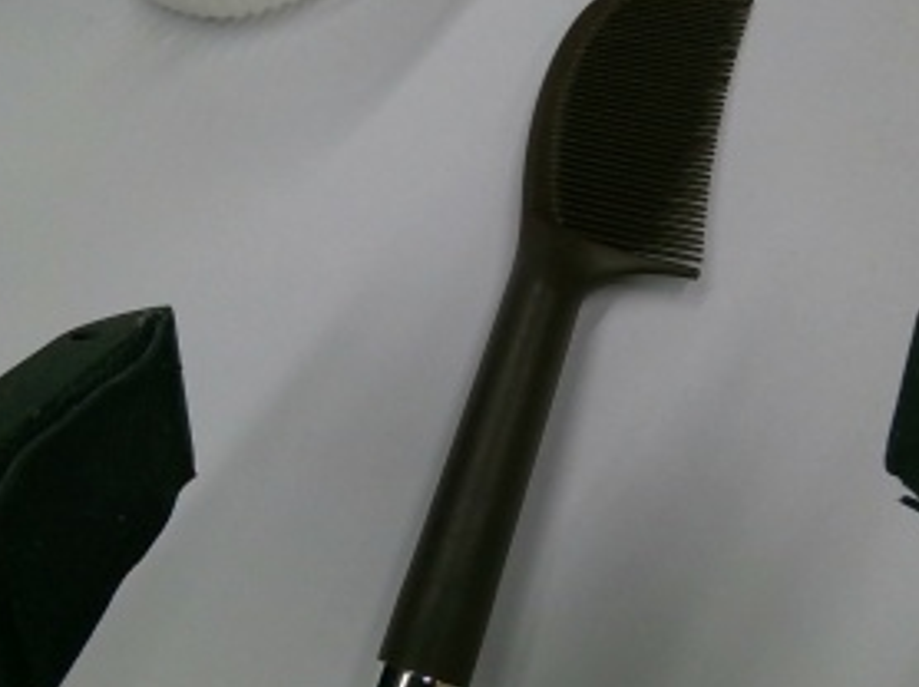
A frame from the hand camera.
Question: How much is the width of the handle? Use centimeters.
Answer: 1.7 cm.

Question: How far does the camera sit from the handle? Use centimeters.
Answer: 13.1 cm.

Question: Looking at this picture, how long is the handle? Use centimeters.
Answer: 9.2 cm.

